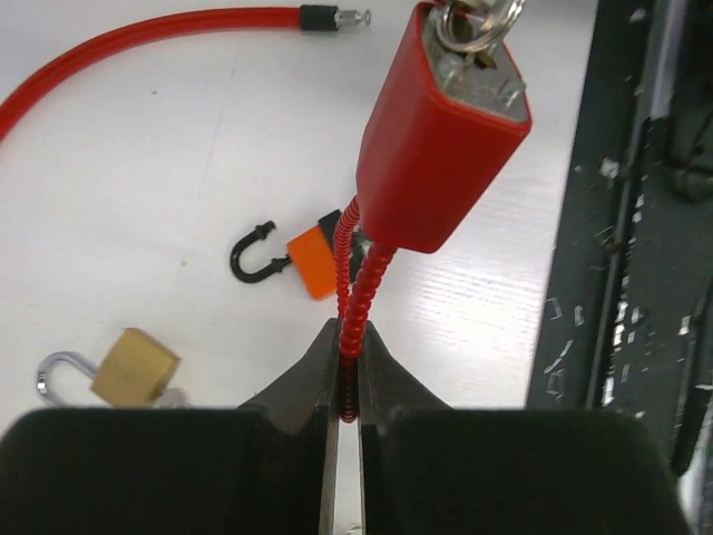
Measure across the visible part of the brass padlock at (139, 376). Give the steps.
Physical span ≈ 4.3 cm
Edges: (107, 355), (162, 391)
Apparent span = √((162 − 107)² + (391 − 355)²) = 66 px
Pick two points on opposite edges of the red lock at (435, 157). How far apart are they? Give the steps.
Physical span ≈ 3.3 cm
Edges: (399, 246), (478, 54)
Apparent span = √((478 − 399)² + (246 − 54)²) = 208 px
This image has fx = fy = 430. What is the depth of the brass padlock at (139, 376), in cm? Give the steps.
Depth = focal length × physical span / apparent span = 430 × 4.3 / 66 = 28.0 cm
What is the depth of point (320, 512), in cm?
6.8
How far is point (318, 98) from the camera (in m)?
0.298
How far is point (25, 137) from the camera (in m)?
0.321
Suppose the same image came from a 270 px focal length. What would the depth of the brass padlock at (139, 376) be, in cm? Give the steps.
Depth = focal length × physical span / apparent span = 270 × 4.3 / 66 = 17.6 cm
